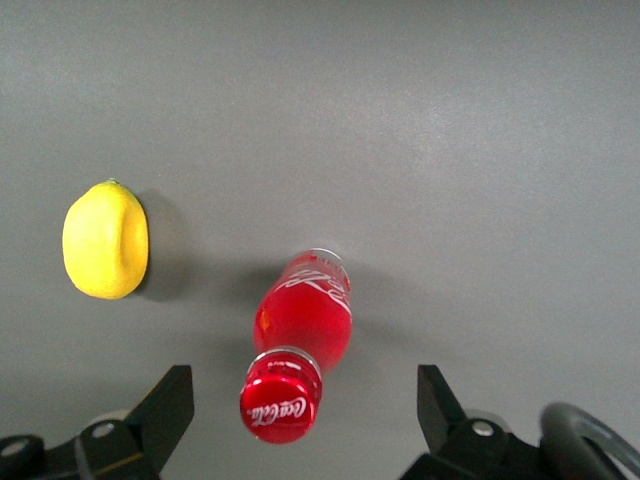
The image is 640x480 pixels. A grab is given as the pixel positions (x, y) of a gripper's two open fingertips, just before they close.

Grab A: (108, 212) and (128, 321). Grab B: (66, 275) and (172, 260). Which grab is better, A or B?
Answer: B

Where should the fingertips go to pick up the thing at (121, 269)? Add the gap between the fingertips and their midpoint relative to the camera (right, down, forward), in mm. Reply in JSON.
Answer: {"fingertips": [[83, 189], [129, 301]], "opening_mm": 90, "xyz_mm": [-164, 4, 289]}

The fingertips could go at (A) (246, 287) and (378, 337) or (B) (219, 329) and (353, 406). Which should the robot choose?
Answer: B

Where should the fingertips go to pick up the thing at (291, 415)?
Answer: [[229, 348], [349, 380]]

